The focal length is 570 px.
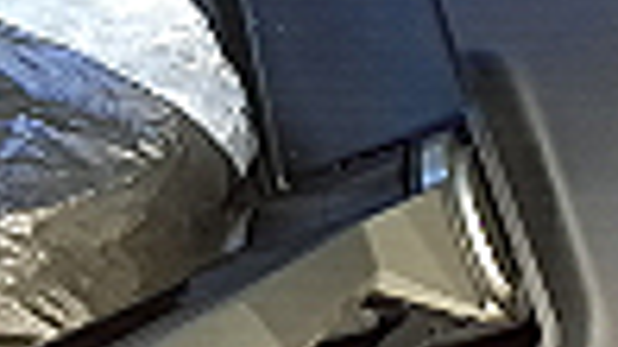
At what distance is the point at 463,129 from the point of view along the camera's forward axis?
0.371 m

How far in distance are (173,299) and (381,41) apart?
0.306 m

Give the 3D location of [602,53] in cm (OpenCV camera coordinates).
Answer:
(18.7, -7.7, 34.4)

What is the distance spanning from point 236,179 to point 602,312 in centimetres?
25.4

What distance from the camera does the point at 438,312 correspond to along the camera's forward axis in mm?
292

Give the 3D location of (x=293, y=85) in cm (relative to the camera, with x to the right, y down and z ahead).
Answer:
(-1.2, -7.8, 51.1)

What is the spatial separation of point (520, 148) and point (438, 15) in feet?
0.413

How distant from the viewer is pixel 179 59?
1.206ft

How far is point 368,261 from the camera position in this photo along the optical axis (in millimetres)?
253

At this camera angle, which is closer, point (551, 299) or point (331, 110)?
point (551, 299)

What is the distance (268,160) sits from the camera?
0.524 m

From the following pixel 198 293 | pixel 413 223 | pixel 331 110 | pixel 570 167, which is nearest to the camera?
pixel 198 293

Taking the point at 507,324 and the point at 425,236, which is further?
the point at 507,324

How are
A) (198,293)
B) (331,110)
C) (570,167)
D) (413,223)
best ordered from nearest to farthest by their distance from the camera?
(198,293), (413,223), (570,167), (331,110)

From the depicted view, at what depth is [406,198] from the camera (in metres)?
0.292

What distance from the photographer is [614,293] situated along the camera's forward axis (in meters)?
0.338

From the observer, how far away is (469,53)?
381 mm

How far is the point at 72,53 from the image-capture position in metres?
0.342

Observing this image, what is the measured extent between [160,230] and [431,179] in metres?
0.158

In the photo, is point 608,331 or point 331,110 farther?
point 331,110

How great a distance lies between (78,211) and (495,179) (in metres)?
0.237

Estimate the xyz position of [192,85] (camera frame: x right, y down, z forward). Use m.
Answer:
(-0.071, -0.055, 0.367)

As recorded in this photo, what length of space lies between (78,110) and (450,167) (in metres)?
0.207
